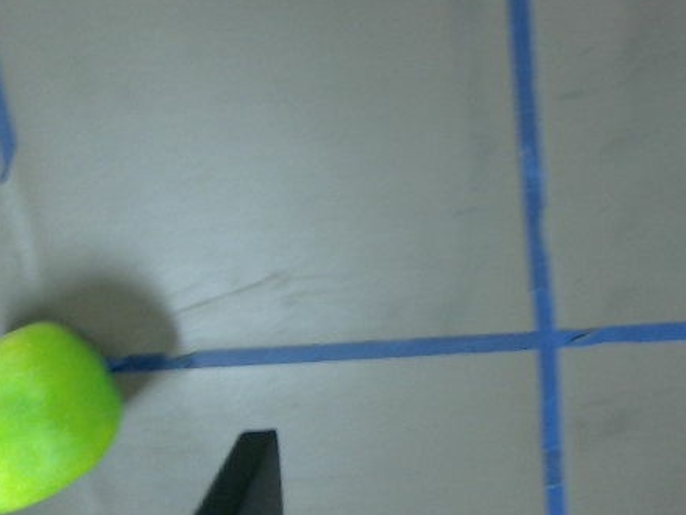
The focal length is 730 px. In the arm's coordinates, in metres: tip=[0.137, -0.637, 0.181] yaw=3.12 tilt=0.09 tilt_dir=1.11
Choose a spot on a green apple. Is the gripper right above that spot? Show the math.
Green apple: at (28, 403)
Going straight down, the gripper lands at: (484, 229)
Gap right in the picture: about -0.192 m
Gap up in the picture: about -0.059 m
Picture right, in the arm's axes = (cos(yaw), sin(yaw)) = (cos(3.12), sin(3.12)) = (-1.000, 0.022)
Picture up, in the arm's axes = (-sin(yaw), cos(yaw)) = (-0.022, -1.000)
Move = gap right * picture right + gap up * picture up = -0.192 * (-1.000, 0.022) + (-0.059) * (-0.022, -1.000) = (0.193, 0.055) m
Target = tip + move = (0.137, -0.637) + (0.193, 0.055) = (0.330, -0.582) m
Distance to move = sqrt(0.193^2 + 0.055^2) = 0.201 m
Lined up (within 0.02 m)? 0.201 >= 0.02, so no
